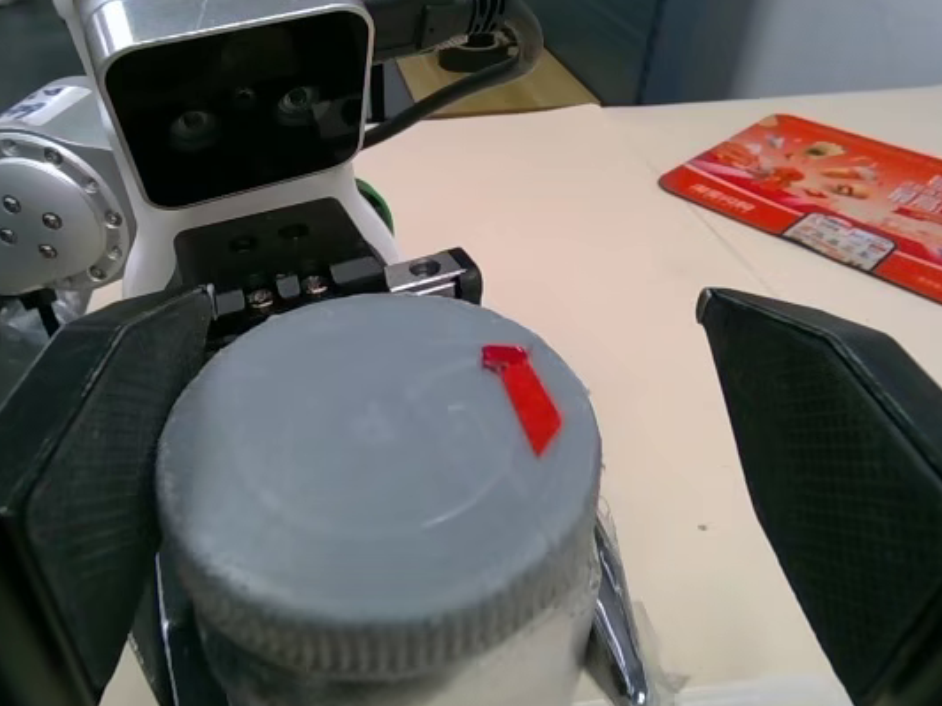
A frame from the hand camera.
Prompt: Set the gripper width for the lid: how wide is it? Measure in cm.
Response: I'd say 5 cm.

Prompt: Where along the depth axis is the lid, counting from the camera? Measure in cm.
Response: Depth: 7 cm.

